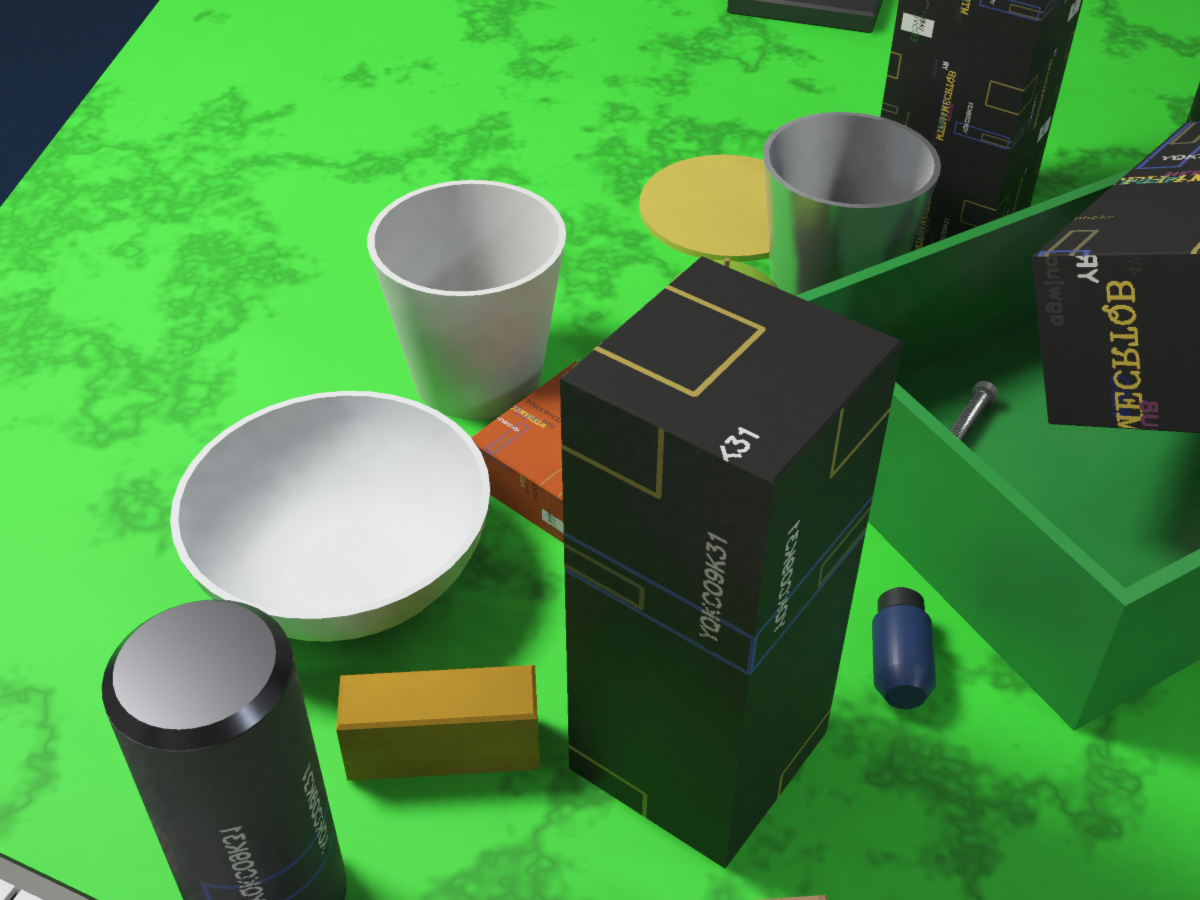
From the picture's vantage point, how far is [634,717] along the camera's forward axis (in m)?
0.473

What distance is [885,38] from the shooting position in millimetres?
935

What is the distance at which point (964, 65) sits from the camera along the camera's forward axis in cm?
67.4

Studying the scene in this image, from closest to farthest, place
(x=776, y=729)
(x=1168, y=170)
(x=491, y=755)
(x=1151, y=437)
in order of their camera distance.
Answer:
(x=776, y=729) < (x=491, y=755) < (x=1168, y=170) < (x=1151, y=437)

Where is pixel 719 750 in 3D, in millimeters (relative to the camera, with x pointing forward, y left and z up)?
(452, -39, -97)

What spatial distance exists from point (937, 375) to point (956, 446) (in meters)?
0.147

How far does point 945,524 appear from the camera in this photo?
1.855ft

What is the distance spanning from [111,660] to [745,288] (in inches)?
8.39

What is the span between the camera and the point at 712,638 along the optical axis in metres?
0.418

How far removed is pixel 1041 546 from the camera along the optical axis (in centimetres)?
51.6

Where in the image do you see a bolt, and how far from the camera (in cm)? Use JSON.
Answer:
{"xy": [975, 408], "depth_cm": 65.2}

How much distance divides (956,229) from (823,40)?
25.9cm

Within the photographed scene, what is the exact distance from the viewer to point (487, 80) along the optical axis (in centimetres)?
89.4

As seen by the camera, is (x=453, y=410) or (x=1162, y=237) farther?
(x=453, y=410)

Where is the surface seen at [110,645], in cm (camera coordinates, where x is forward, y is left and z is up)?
(56.7, 19.8, -7.9)

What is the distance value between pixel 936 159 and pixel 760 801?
0.329m

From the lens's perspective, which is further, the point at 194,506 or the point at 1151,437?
the point at 1151,437

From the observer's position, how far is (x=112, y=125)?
33.63 inches
